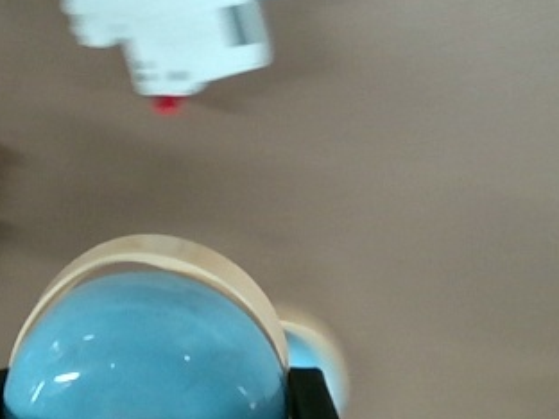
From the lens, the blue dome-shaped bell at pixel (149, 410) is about 0.123 meters away.
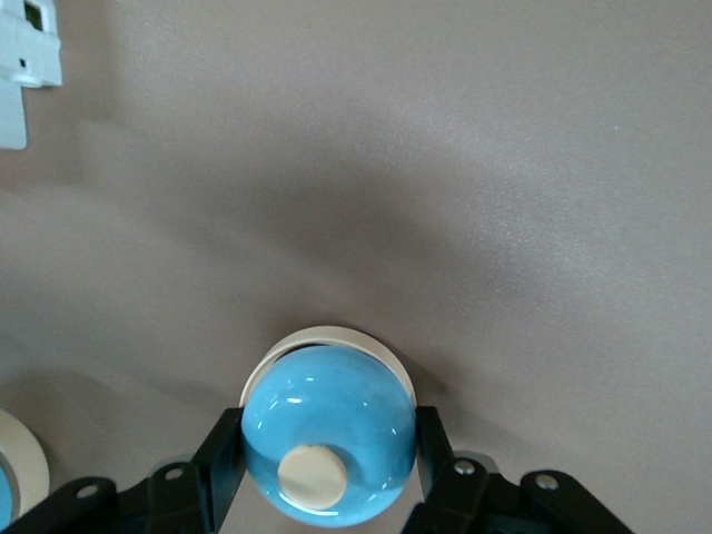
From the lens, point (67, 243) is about 0.168 meters away.
